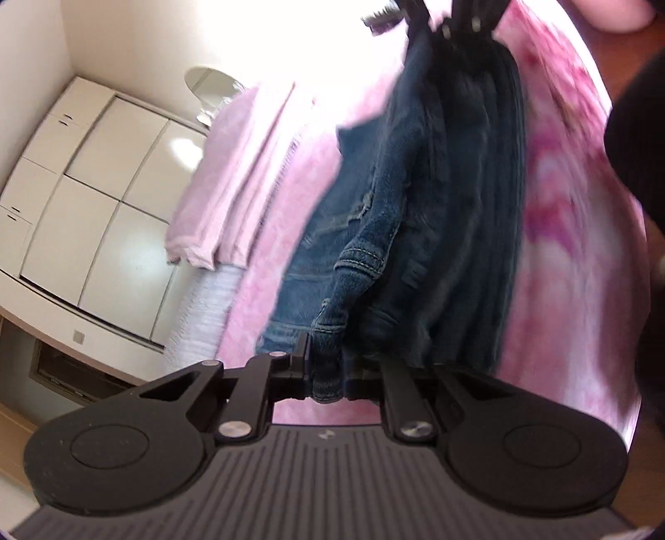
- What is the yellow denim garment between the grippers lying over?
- The denim garment is blue, not yellow, and it is over a pink bed cover.
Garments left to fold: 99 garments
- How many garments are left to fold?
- There are 99 garments left to fold.
- Quick one: depth of the pink bedspread seen at (x=552, y=199)?
- The pink bedspread seen at (x=552, y=199) sits about 5.8 inches away.
- Depth-wise, which is further back, point (x=158, y=155) or point (x=319, y=89)?
- Point (x=158, y=155), it's more distant.
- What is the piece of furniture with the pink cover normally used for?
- It is a bed, normally used for sleeping or resting on.
- If you measured straight from point (x=105, y=386) to the pink bedspread seen at (x=552, y=199) with a ruler, what would you get?
- ~103.5 inches
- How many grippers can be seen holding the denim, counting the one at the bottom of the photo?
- Two grippers.
- Would you say point (x=296, y=365) or point (x=260, y=234) is farther from the camera?
- Point (x=260, y=234), I'd say.
